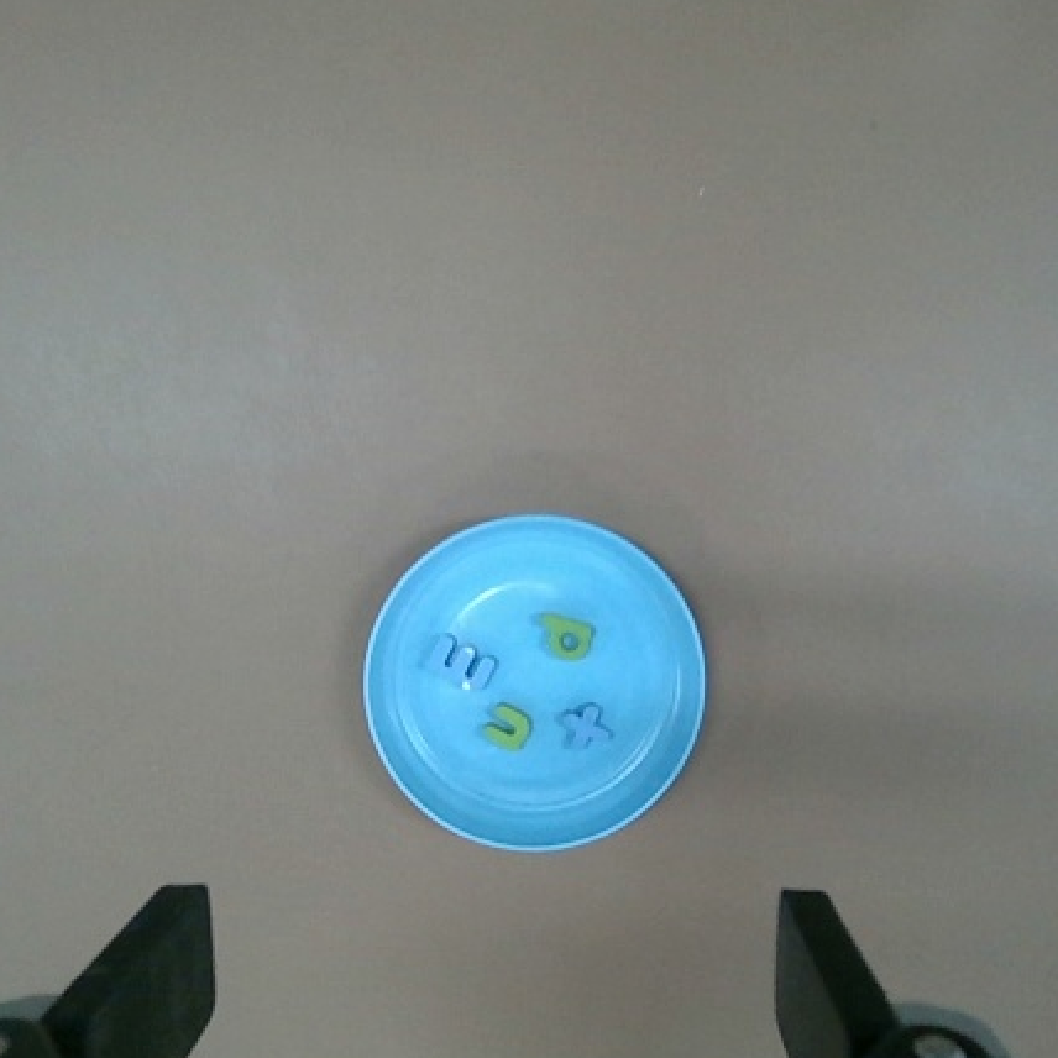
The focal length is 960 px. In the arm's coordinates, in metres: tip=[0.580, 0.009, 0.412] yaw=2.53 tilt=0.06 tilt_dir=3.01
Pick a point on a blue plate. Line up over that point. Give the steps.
Blue plate: pixel (532, 658)
Spot straight below the gripper: (504, 642)
Error right in the image ≈ 0.017 m
Error up in the image ≈ -0.010 m
Image right, in the arm's axes = (cos(yaw), sin(yaw)) = (cos(2.53), sin(2.53)) = (-0.819, 0.574)
Image up, in the arm's axes = (-sin(yaw), cos(yaw)) = (-0.574, -0.819)
Move = error right × image right + error up × image up = 0.017 × (-0.819, 0.574) + (-0.010) × (-0.574, -0.819) = (-0.008, 0.018) m
Target = tip + move = (0.580, 0.009) + (-0.008, 0.018) = (0.572, 0.027) m
Distance to move = √((-0.008)² + 0.018²) = 0.01970 m
Lined up before moving (within 0.02 m)? 0.01970 < 0.02, so yes
